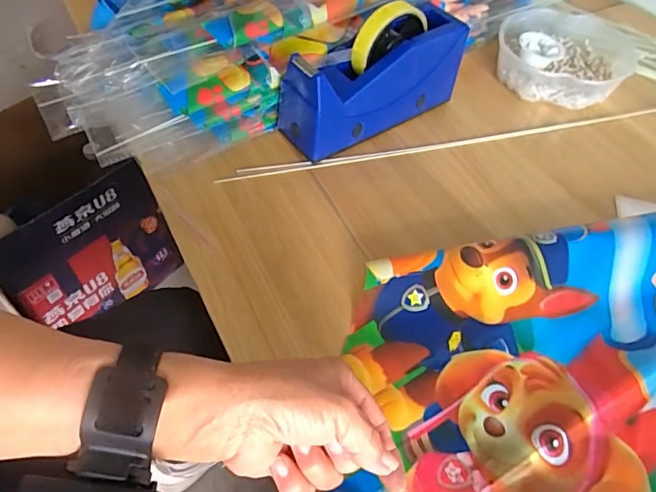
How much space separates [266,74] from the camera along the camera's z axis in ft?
1.567

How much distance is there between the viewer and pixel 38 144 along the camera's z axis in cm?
86.5

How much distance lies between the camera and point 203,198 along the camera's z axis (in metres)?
0.459

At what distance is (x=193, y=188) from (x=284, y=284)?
5.62 inches

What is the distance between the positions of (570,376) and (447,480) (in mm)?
130

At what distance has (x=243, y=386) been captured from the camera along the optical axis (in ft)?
0.810

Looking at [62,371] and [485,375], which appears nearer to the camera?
[62,371]

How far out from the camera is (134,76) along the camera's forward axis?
1.526 feet

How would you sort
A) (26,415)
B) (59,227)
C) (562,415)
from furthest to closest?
(59,227) → (562,415) → (26,415)

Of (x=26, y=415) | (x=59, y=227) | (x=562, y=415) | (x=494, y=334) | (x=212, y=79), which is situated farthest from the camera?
(x=59, y=227)

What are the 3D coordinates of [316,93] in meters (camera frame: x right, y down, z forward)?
(-0.011, -0.141, 0.433)

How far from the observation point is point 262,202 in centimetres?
46.5

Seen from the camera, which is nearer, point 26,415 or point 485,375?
point 26,415

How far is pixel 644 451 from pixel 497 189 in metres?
0.257

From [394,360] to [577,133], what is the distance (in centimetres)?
36.8

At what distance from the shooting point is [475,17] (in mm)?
608

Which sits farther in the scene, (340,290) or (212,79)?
(212,79)

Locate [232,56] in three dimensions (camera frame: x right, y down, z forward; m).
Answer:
(-0.096, -0.191, 0.466)

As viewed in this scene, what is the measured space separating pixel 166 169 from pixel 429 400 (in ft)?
1.054

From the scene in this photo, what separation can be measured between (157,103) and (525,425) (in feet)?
1.427

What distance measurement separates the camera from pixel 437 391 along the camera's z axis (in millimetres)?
360

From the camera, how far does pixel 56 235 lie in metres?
0.694

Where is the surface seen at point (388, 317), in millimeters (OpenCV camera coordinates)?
(49, 58, 391)
